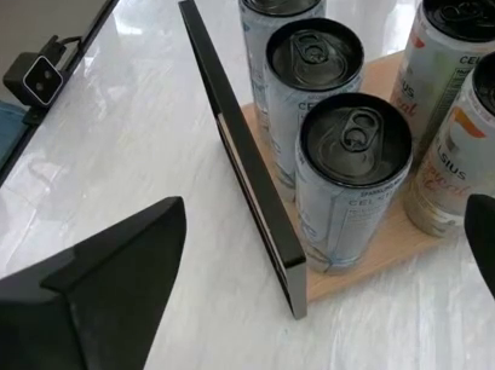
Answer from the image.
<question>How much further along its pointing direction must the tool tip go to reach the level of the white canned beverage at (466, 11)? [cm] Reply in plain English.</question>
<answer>The white canned beverage at (466, 11): 15.3 centimetres.</answer>
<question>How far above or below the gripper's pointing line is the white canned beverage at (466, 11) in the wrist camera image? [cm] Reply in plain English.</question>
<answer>Target offset 5.5 centimetres up.</answer>
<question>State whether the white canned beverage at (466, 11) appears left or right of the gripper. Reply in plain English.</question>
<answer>The white canned beverage at (466, 11)? right.</answer>
